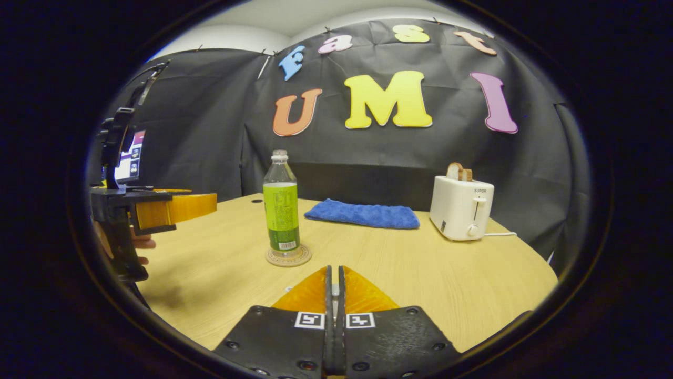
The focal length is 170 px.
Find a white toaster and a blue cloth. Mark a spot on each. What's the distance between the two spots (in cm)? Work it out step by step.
White toaster: pixel (461, 198), depth ≈ 30.6 cm
Blue cloth: pixel (379, 216), depth ≈ 49.1 cm
Gap across the image ≈ 16.8 cm
Depth gap = 49.1 - 30.6 = 18.5 cm
Total distance = √(gap across the image² + depth gap²) = √(16.8² + 18.5²) = 25.0 cm
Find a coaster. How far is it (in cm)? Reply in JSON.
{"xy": [286, 262], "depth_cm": 26.0}
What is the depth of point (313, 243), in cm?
34.5
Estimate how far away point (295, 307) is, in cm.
7.6
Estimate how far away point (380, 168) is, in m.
0.592
